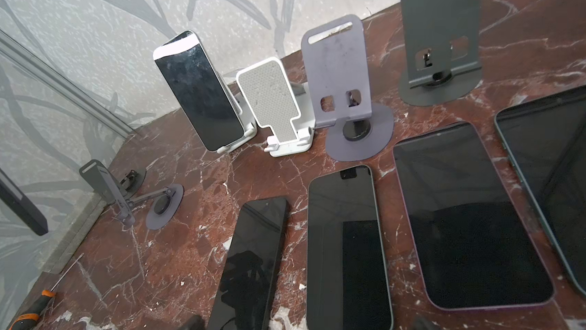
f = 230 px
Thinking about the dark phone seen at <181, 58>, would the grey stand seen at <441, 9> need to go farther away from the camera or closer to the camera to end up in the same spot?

Farther

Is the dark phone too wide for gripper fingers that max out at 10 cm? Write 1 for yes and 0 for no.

0

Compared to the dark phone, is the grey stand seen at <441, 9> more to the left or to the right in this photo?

Right

